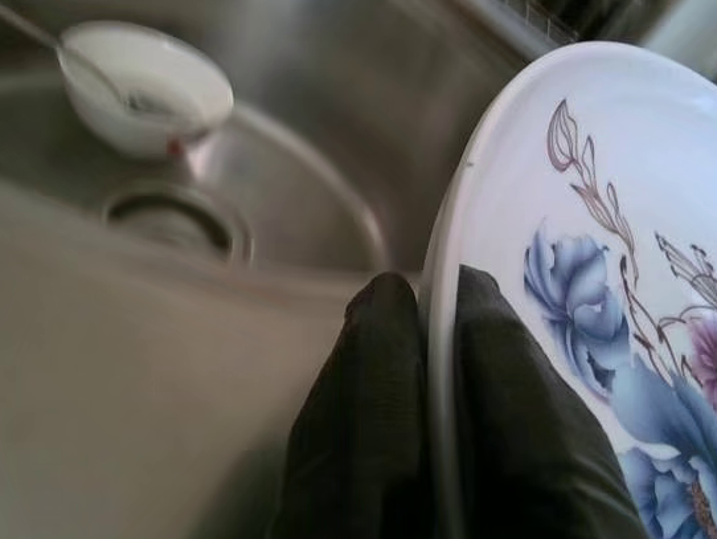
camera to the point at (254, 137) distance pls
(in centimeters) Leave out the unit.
45.4

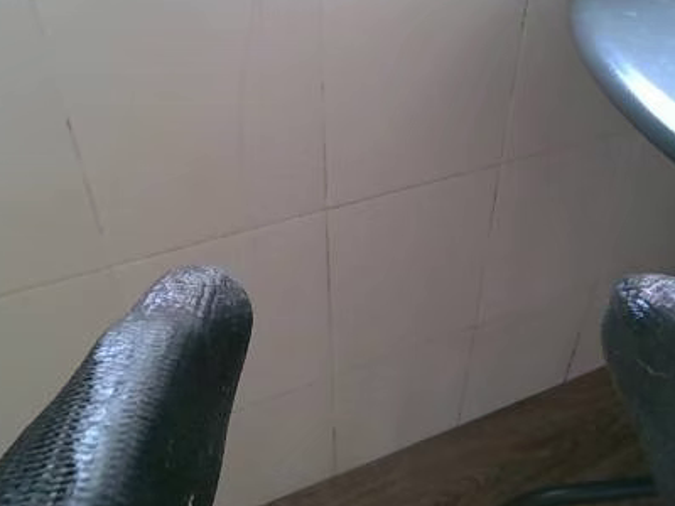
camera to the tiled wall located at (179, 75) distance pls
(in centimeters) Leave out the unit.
47.8

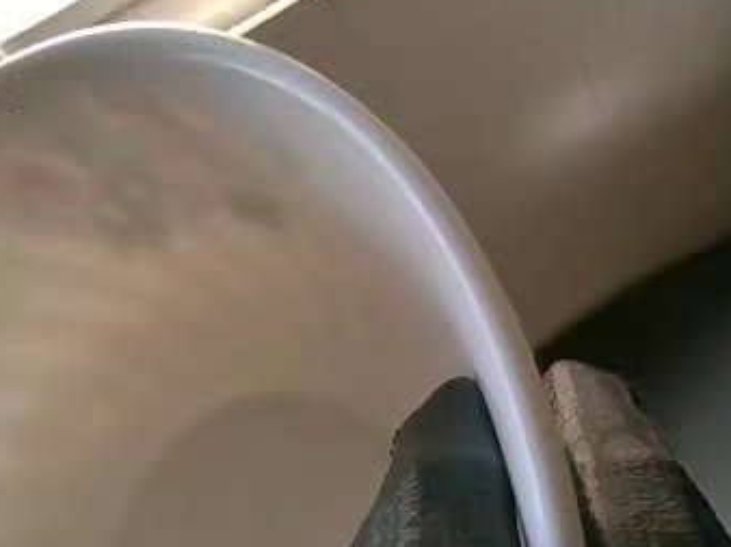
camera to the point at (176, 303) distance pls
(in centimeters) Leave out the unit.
13.9

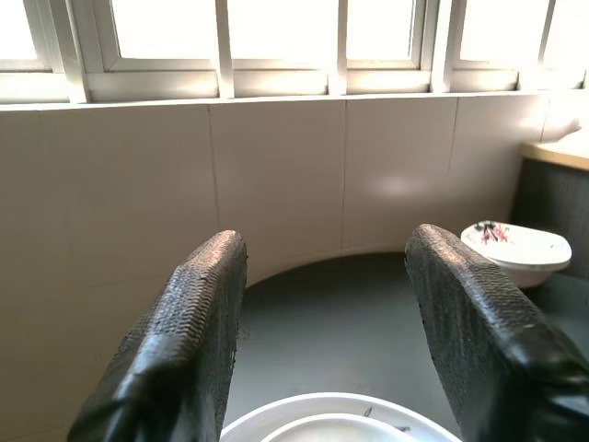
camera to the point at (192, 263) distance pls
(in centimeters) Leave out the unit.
7.5

